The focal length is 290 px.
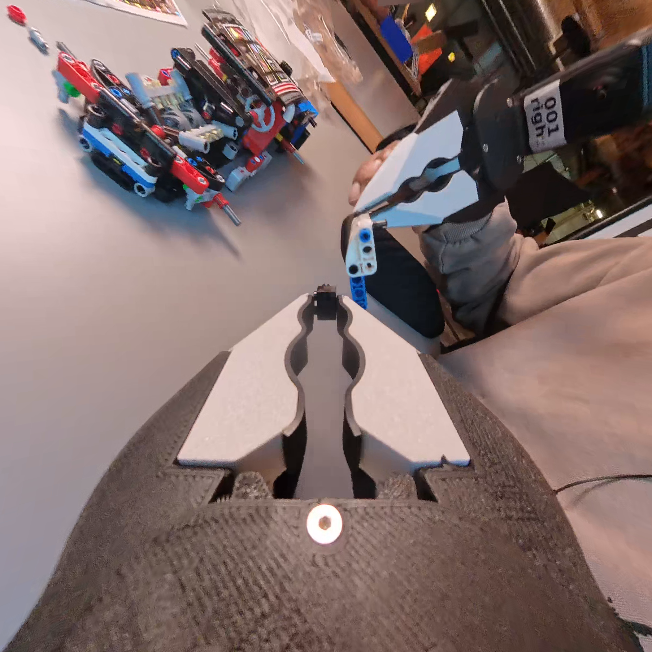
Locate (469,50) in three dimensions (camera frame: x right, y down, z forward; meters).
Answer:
(2.325, -4.472, 4.697)

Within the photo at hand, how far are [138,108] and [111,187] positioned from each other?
0.164 feet

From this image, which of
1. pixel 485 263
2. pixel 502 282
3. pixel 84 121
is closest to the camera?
pixel 84 121

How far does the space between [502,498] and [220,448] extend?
0.060 meters

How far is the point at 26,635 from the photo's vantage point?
42 millimetres

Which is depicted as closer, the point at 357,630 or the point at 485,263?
the point at 357,630

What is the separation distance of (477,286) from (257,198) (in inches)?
11.16

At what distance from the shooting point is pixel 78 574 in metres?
0.047

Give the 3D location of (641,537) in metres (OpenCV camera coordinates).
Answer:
(0.182, 0.122, 0.168)

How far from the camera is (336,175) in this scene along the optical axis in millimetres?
404

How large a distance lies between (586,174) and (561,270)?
6.660 metres

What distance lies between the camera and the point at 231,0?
338 mm

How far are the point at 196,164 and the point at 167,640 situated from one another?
0.686ft

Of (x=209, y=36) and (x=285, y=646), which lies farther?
(x=209, y=36)

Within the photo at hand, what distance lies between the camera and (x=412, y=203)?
19.3cm

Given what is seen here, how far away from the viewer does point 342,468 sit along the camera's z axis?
18.8cm

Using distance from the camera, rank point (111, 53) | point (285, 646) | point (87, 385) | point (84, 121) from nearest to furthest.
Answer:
point (285, 646) < point (87, 385) < point (84, 121) < point (111, 53)

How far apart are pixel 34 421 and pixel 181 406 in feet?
0.238

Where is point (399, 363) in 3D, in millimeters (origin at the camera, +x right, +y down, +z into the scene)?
(23, 12, 92)

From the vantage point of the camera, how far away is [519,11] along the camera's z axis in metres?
4.303

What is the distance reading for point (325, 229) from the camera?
315 millimetres

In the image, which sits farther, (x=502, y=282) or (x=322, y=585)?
(x=502, y=282)

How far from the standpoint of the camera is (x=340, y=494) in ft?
0.582
